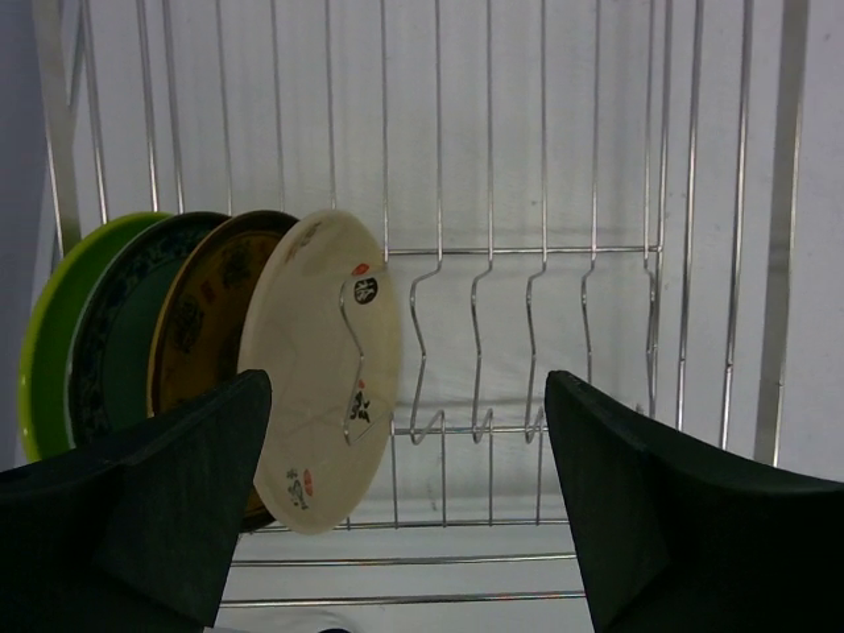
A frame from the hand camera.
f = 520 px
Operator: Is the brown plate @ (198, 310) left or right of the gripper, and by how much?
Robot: Left: 0.082 m.
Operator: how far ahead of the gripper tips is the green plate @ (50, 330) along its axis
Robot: 0.023 m.
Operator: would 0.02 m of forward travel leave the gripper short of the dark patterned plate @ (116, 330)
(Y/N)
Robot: Y.
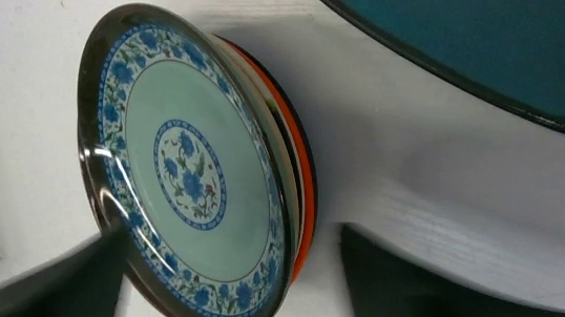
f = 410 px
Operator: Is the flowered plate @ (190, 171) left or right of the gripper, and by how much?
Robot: Left: 0.020 m.
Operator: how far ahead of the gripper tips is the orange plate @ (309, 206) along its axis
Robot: 0.021 m.
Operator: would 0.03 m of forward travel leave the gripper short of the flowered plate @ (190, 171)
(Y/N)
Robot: Y.
